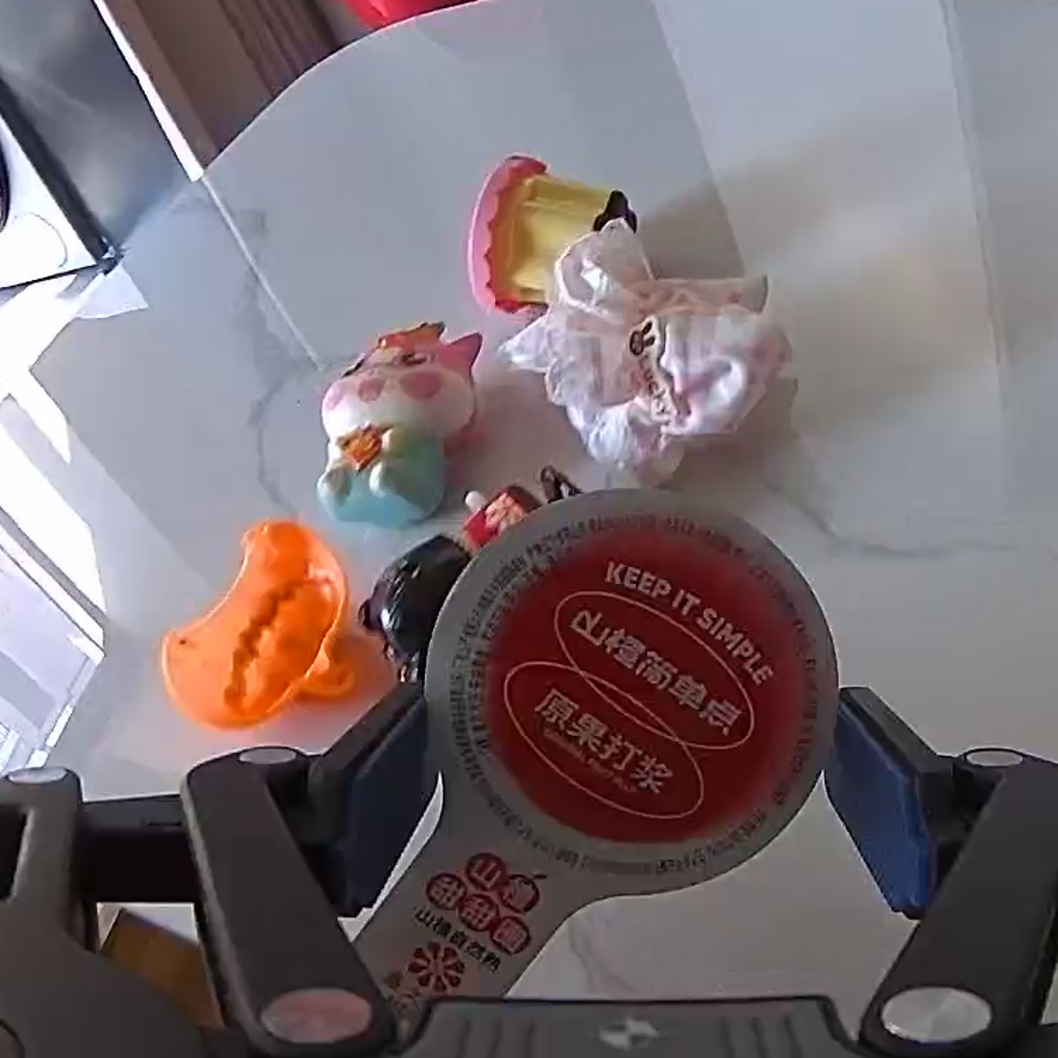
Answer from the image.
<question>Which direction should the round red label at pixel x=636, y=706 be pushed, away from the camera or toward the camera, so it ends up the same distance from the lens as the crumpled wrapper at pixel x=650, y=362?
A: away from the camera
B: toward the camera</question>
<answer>A</answer>
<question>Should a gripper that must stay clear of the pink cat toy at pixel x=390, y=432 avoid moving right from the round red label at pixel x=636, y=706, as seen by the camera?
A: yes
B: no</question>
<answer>B</answer>
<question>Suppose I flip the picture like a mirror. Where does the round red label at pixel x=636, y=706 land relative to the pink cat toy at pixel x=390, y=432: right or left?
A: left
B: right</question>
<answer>A</answer>
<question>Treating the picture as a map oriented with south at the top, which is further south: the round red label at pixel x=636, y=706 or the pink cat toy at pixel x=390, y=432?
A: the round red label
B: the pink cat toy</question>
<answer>B</answer>
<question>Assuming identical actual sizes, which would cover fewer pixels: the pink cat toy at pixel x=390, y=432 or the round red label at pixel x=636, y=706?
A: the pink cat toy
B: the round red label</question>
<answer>A</answer>
